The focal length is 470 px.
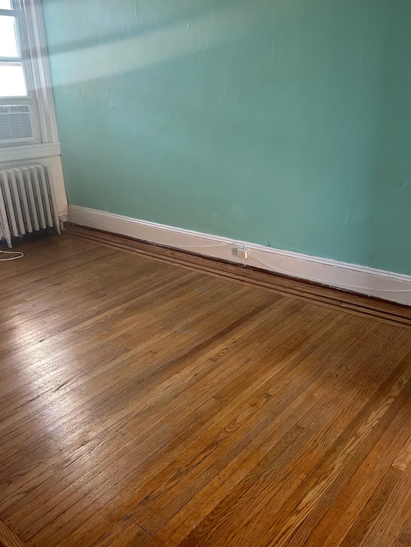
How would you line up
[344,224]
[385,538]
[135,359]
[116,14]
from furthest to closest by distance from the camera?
[116,14] → [344,224] → [135,359] → [385,538]

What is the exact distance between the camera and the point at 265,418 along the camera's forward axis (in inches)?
74.0

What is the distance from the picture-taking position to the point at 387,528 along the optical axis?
140 cm

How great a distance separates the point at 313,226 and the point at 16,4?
3.25 meters

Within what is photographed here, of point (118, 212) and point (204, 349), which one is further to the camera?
point (118, 212)

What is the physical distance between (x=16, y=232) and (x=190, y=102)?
1.88 m

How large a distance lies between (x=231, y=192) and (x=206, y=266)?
0.58 meters

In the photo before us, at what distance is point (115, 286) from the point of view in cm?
323

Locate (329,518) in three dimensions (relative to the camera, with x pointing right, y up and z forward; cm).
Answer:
(38, -76, 143)

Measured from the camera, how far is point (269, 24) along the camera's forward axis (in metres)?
2.92

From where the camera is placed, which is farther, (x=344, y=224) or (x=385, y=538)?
(x=344, y=224)

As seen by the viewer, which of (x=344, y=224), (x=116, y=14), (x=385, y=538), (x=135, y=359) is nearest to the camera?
(x=385, y=538)

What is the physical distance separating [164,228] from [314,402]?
92.2 inches

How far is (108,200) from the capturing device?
4.36 metres

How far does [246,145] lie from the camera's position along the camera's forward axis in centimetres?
326

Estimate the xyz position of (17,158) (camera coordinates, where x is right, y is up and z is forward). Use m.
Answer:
(-1.70, 1.04, 4.27)

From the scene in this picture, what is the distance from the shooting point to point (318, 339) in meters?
2.47

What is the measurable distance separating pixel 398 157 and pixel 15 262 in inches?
114

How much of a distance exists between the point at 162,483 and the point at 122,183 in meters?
3.07

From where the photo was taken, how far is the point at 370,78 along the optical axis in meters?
2.62

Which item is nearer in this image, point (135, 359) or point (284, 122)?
point (135, 359)

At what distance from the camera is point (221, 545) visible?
1.36 meters

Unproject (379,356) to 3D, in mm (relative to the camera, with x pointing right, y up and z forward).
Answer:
(854, -407, 2302)
